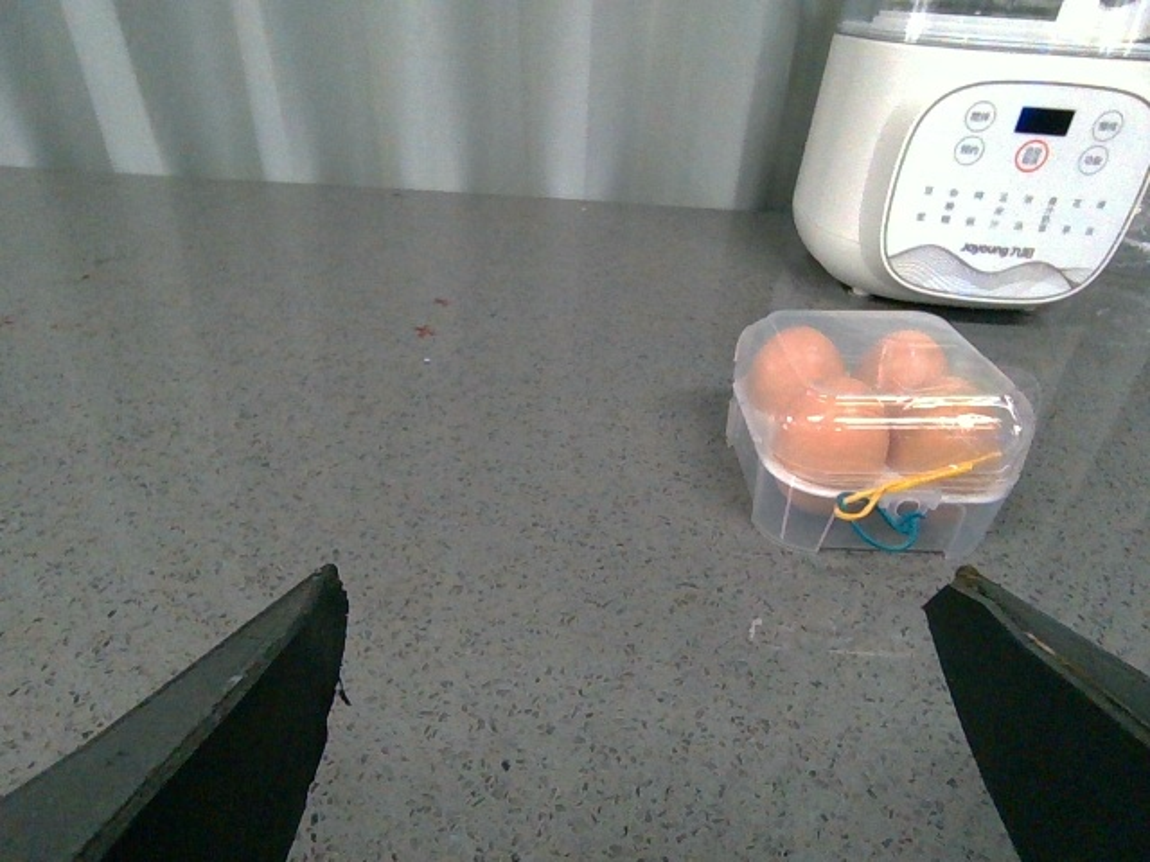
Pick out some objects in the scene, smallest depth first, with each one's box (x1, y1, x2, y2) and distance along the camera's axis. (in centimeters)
clear plastic container: [728, 311, 1033, 557], 25.9 cm
white rice cooker: [794, 0, 1150, 307], 42.9 cm

